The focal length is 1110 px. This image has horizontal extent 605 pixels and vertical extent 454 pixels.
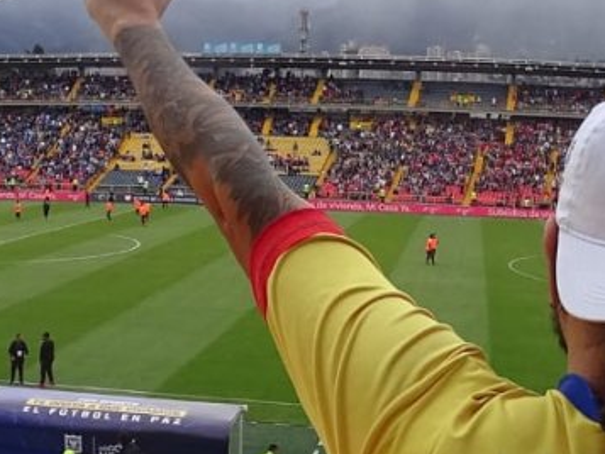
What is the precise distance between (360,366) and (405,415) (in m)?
0.11

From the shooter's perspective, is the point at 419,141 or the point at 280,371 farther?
the point at 419,141

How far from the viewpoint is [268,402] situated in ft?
78.6

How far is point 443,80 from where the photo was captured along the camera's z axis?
78908 millimetres

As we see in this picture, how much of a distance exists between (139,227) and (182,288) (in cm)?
1464

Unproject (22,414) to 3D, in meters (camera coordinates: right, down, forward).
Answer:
(-4.86, 3.25, 18.99)

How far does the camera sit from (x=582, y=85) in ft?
250

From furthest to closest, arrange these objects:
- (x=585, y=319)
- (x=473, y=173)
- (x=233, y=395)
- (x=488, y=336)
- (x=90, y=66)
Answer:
(x=90, y=66)
(x=473, y=173)
(x=488, y=336)
(x=233, y=395)
(x=585, y=319)

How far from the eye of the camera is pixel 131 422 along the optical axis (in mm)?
18468

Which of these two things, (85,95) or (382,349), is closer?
(382,349)

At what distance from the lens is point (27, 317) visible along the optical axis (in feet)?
99.8

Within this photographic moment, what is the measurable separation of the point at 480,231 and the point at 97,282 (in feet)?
71.0

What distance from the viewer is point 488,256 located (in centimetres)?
4308

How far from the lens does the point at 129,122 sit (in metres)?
75.9

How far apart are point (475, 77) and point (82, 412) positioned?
210ft

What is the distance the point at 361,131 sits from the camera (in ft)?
243

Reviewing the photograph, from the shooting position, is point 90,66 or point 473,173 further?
point 90,66

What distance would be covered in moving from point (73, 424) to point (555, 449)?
1786 centimetres

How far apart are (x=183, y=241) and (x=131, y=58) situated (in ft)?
139

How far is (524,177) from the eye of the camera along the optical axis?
215 feet

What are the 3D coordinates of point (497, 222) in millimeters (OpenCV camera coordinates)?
(9521, -169, 55362)

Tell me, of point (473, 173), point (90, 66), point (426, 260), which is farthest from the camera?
point (90, 66)

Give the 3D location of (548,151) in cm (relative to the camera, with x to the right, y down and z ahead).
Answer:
(1471, -448, 6816)
